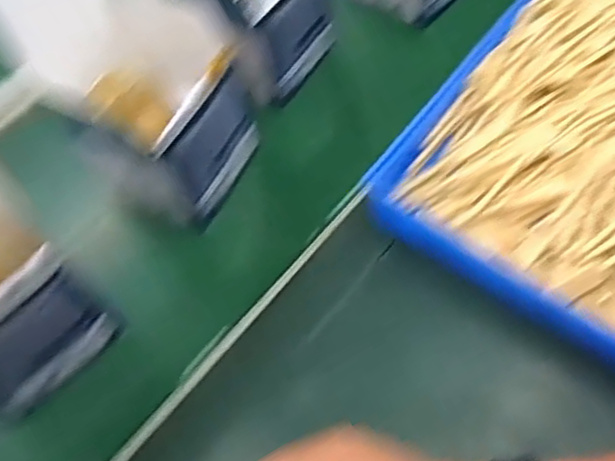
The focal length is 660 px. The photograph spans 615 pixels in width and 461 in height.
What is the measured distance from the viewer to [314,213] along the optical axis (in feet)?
1.82

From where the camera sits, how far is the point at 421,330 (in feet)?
1.31

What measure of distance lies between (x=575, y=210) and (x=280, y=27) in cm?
23.3

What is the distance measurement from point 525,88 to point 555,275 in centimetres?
14.6

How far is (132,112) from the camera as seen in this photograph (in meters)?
0.39

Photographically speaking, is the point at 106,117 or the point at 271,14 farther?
the point at 271,14

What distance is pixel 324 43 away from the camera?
1.687 ft

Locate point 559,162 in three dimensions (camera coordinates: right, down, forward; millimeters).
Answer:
(164, -45, 413)

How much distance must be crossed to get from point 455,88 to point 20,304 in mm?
303

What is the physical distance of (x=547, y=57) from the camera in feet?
1.48

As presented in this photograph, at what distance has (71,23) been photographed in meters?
0.39

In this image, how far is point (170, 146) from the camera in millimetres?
393

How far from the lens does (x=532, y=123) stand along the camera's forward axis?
1.439 feet

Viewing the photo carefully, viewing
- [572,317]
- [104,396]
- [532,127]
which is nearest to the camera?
[572,317]

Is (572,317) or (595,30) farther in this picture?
(595,30)

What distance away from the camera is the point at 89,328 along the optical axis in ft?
1.31

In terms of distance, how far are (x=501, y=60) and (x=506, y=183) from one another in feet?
0.34

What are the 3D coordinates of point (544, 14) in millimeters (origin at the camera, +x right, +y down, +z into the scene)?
(175, -159, 463)

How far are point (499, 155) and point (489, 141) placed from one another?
0.01 meters

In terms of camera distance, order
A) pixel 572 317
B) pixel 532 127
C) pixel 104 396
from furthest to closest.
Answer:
pixel 104 396
pixel 532 127
pixel 572 317

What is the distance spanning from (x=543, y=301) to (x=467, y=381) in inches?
2.62

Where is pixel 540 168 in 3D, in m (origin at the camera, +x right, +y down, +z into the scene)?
(0.152, -0.041, 0.417)

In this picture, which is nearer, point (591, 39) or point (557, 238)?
point (557, 238)
